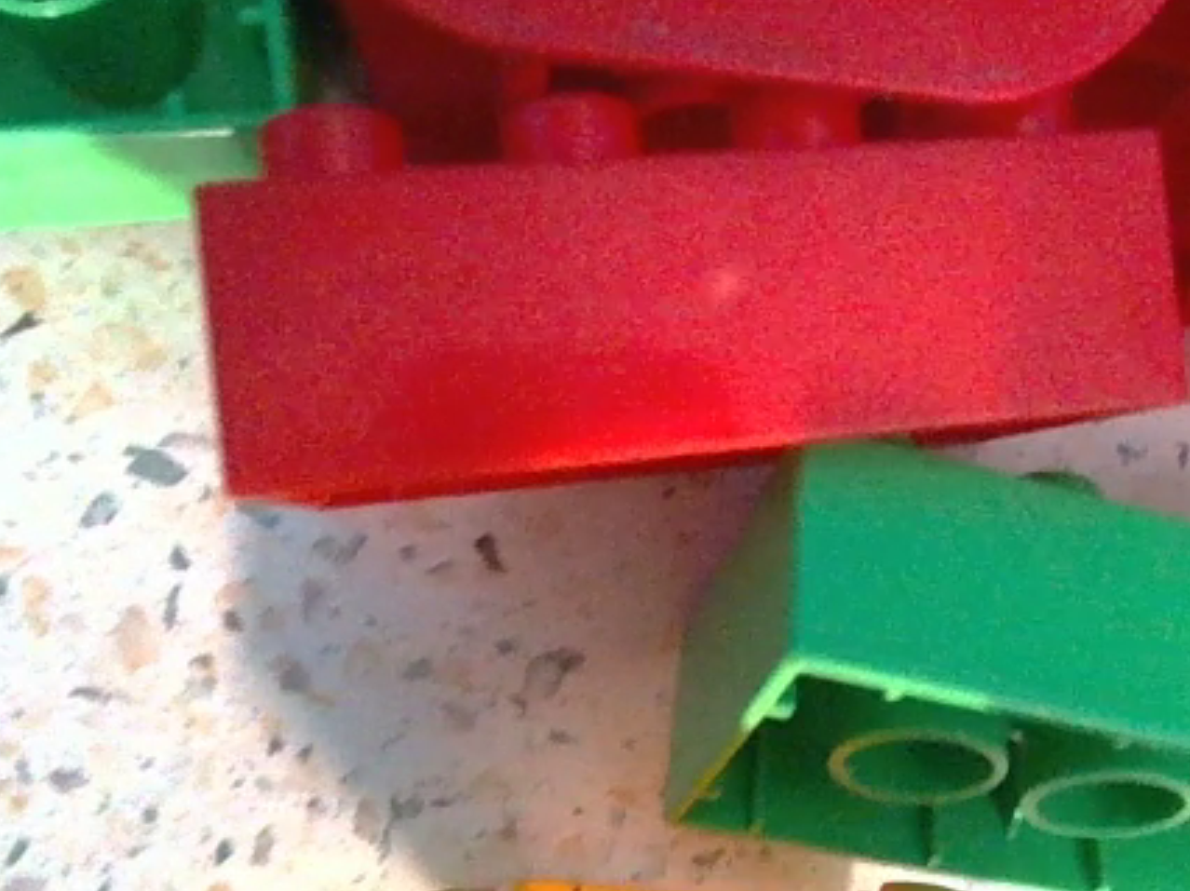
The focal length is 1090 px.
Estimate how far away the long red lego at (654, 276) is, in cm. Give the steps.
Real span: about 6.2 cm
Edges: (209, 325), (1167, 221)
Span in pixels = sqrt((1167 - 209)^2 + (325 - 221)^2) = 964 px
Distance = focal length * real span / span in pixels = 1090 * 6.2 / 964 = 7.0 cm
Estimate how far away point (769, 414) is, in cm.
6.9
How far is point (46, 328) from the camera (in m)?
0.091
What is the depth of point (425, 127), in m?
0.080
